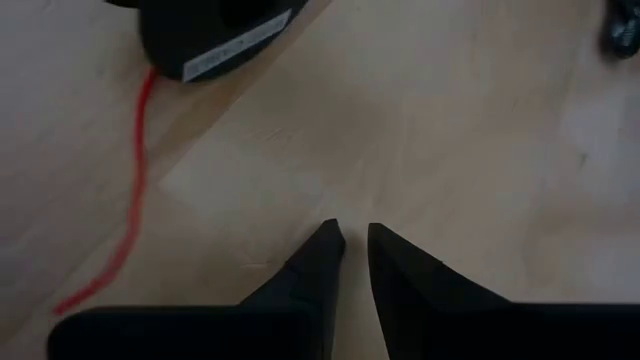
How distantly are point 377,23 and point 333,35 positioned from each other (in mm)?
23

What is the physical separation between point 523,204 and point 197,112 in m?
0.136

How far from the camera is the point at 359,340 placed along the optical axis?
10.1 centimetres

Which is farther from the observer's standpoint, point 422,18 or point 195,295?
point 422,18

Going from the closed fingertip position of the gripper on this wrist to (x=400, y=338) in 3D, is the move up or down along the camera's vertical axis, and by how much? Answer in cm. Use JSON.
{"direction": "down", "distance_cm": 1.7}

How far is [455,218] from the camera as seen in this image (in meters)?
0.126

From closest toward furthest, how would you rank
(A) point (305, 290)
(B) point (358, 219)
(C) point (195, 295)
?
(A) point (305, 290)
(C) point (195, 295)
(B) point (358, 219)

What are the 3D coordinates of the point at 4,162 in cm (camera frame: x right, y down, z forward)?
(-8.0, -0.5, 8.1)

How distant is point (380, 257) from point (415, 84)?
8.0 cm

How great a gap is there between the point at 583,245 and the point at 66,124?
203 mm

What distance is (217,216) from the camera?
9.5cm

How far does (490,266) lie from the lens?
0.413ft

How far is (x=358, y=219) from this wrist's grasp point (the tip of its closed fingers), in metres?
0.007

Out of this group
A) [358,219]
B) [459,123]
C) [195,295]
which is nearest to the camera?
[195,295]

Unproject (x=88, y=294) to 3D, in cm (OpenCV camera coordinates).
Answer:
(-5.9, 2.8, 8.0)

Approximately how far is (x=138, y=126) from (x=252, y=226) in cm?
4.4

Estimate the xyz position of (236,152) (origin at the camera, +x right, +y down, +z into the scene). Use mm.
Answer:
(-27, -10, 102)

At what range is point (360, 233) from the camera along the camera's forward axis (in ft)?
0.362

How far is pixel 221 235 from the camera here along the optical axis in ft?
0.310

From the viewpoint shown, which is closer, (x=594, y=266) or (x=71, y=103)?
(x=71, y=103)

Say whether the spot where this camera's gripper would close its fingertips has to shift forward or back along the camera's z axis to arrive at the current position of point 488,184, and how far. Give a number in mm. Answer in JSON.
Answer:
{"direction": "forward", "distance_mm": 26}

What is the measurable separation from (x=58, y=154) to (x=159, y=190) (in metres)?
0.027

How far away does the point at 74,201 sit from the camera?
8.4cm

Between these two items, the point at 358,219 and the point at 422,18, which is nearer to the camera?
the point at 358,219

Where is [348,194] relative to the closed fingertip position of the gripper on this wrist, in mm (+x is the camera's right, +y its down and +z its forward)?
(-1, -15, 2)

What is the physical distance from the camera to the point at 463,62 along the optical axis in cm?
14.7

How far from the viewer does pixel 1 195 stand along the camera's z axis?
79mm
